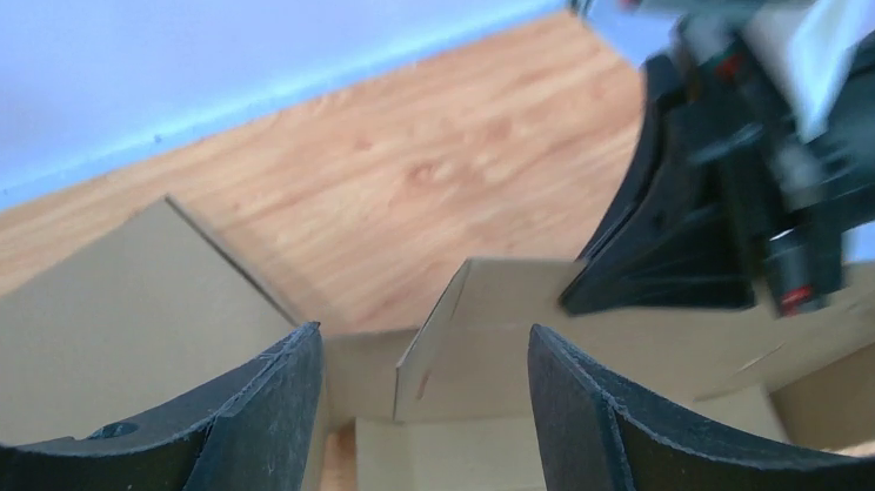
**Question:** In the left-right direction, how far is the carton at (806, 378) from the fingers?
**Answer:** 0.302 m to the right

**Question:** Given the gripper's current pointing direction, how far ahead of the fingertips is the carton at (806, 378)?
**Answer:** ~0.109 m

